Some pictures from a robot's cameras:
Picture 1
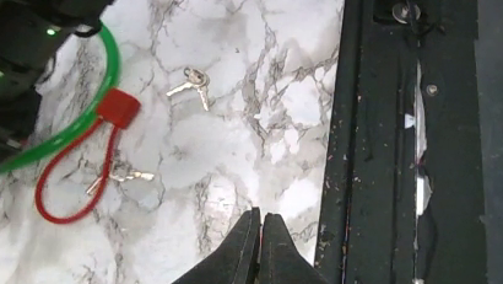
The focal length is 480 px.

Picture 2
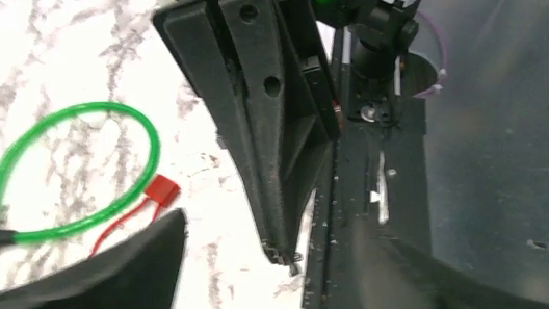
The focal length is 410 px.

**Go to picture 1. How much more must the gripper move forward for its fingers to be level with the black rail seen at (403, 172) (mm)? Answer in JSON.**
{"answer_mm": 206}

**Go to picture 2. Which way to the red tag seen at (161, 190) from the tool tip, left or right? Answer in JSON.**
{"answer": "left"}

